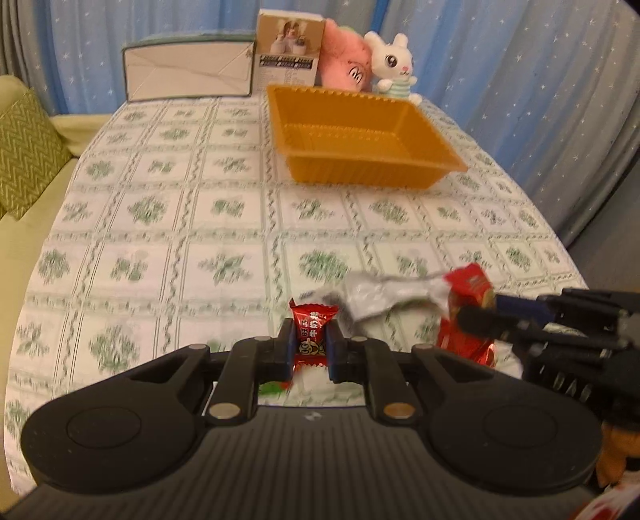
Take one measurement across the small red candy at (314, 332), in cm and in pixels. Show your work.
True size ≈ 3.3 cm
Endpoints: (313, 303), (317, 365)
Size in pixels = √((317 - 313)² + (365 - 303)²) = 62 px
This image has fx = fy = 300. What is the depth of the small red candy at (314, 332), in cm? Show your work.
Distance = focal length × true size / size in pixels = 300 × 3.3 / 62 = 16.0 cm
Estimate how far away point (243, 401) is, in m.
0.06
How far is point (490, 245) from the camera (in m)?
0.38
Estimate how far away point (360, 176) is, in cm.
38.0
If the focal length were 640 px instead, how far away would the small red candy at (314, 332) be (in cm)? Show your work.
Distance = focal length × true size / size in pixels = 640 × 3.3 / 62 = 34.1 cm
